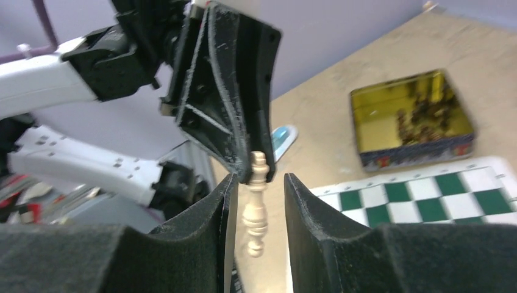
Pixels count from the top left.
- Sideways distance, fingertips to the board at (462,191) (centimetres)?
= right: 29.0
